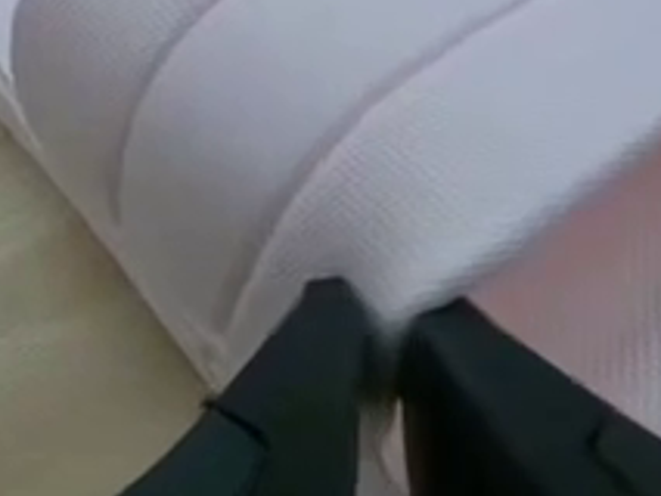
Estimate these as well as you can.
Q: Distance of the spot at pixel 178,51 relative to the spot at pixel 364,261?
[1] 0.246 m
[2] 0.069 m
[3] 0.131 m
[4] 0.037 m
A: [4]
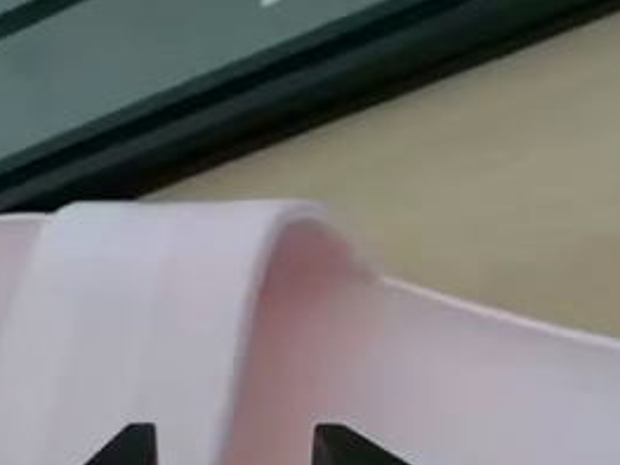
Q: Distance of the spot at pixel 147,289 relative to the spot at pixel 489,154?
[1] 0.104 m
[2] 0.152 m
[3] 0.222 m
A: [1]
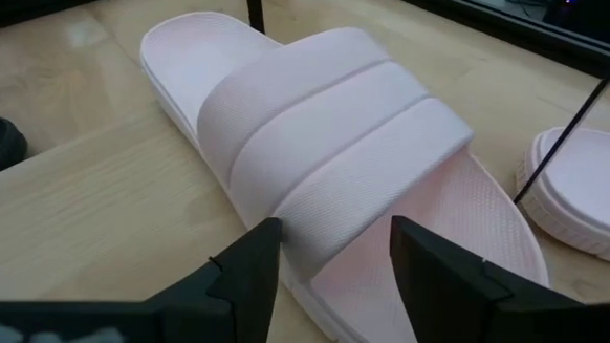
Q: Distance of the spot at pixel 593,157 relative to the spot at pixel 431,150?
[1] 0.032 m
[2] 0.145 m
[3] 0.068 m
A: [2]
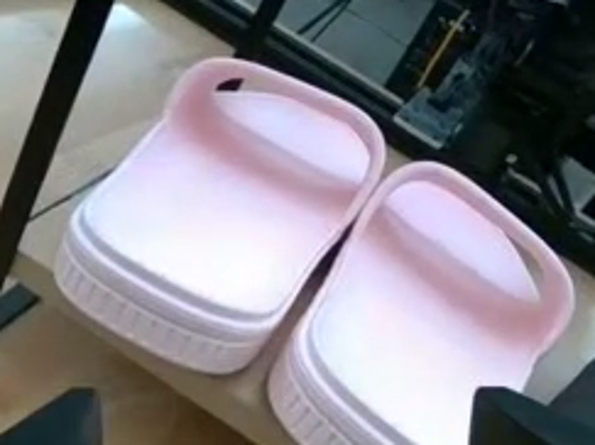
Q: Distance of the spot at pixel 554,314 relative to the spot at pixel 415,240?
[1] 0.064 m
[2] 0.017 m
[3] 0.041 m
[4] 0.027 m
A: [1]
